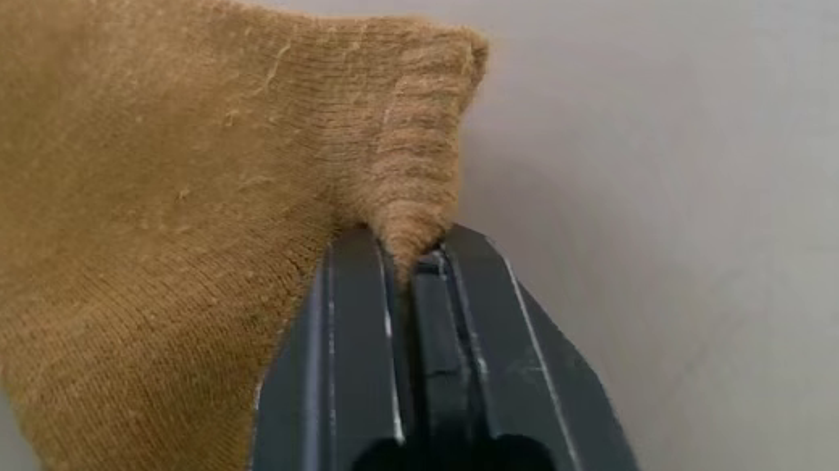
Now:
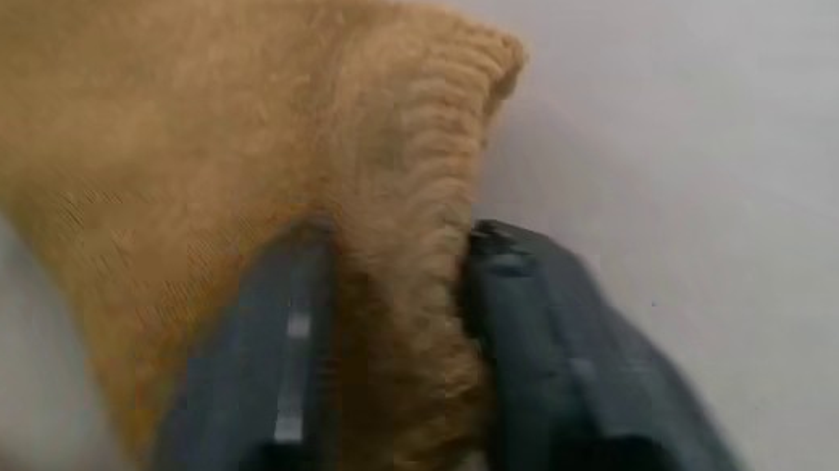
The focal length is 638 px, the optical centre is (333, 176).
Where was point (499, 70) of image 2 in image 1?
moved
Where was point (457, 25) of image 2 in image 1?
moved
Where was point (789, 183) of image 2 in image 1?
out of view
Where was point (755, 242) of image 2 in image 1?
out of view
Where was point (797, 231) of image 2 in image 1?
out of view
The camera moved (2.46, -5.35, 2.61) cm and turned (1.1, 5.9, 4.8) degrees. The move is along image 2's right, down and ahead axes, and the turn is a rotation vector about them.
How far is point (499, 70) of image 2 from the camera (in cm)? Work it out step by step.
In image 1: it moved, so can't triangulate
Estimated depth ≈ 9.5 cm
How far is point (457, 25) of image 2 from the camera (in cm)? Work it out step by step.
In image 1: it moved, so can't triangulate
Estimated depth ≈ 9.8 cm
